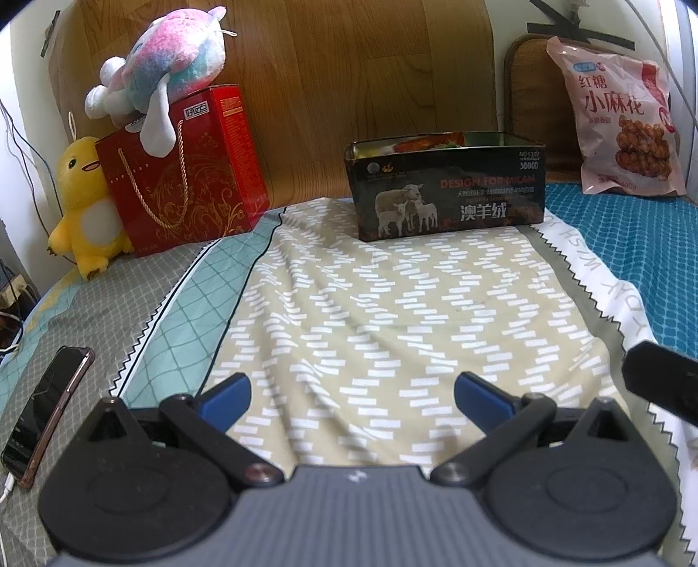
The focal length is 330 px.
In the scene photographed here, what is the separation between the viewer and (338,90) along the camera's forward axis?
38.4 centimetres

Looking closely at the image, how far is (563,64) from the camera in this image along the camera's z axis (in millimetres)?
294

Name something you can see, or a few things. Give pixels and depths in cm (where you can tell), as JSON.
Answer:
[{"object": "yellow duck plush", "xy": [85, 205], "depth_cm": 34.7}, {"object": "wooden board", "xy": [349, 66], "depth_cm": 35.8}, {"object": "black open-topped box", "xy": [449, 192], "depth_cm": 29.2}, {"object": "phone", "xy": [44, 410]}, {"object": "pastel plush", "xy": [162, 87], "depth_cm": 24.7}, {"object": "pink snack bag", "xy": [620, 122]}]

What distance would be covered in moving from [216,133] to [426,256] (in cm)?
28.6

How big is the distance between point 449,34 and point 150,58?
37.3 cm

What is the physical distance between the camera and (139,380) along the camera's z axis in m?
0.211

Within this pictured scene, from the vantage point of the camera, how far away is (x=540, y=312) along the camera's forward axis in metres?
0.203

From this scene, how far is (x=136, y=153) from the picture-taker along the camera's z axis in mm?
326

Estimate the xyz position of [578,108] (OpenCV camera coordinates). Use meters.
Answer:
(0.307, -0.265, 0.314)

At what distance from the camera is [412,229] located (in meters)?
0.314

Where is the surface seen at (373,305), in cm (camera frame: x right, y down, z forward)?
(1.2, 0.4, 24.0)

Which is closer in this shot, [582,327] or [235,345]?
[582,327]

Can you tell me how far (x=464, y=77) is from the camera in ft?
1.172

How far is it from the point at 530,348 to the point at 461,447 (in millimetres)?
81

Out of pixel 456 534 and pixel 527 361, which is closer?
pixel 456 534

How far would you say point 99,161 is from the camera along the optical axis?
1.067 feet

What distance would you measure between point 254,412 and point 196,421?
115mm

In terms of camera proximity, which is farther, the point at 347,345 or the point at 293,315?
the point at 293,315
